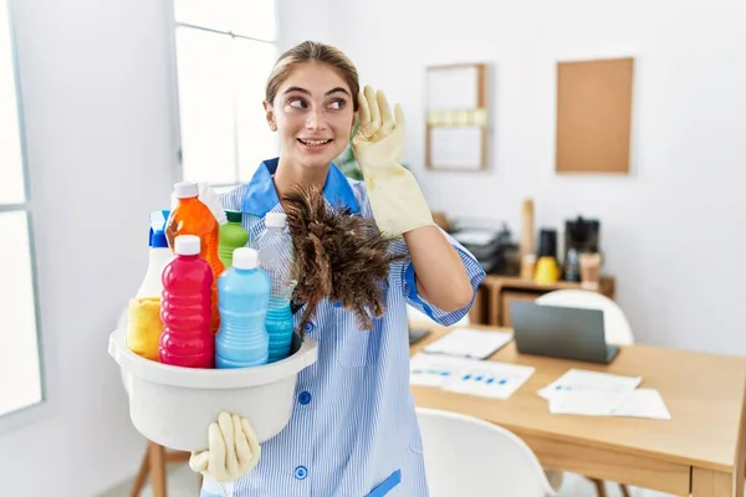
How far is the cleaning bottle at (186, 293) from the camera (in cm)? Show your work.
Endpoints: (187, 235), (187, 368)
Physical span ~ 15.3 cm
Span in pixels = 368 - 235 = 133 px
Focal length ~ 690 px
Distance = focal length * physical span / span in pixels = 690 * 15.3 / 133 = 79.4 cm
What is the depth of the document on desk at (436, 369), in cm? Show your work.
Endpoints: (411, 358), (467, 364)
Physical span ~ 16.2 cm
Span in pixels = sqrt((467 - 411)**2 + (364 - 358)**2) = 56 px
Distance = focal length * physical span / span in pixels = 690 * 16.2 / 56 = 199.6 cm
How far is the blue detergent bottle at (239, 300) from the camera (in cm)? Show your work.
Endpoints: (245, 247), (241, 368)
Physical span ~ 13.9 cm
Span in pixels = sqrt((245 - 241)**2 + (368 - 247)**2) = 121 px
Distance = focal length * physical span / span in pixels = 690 * 13.9 / 121 = 79.3 cm
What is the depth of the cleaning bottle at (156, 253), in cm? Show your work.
Endpoints: (164, 209), (149, 298)
Physical span ~ 11.6 cm
Span in pixels = sqrt((164 - 149)**2 + (298 - 209)**2) = 90 px
Distance = focal length * physical span / span in pixels = 690 * 11.6 / 90 = 88.9 cm
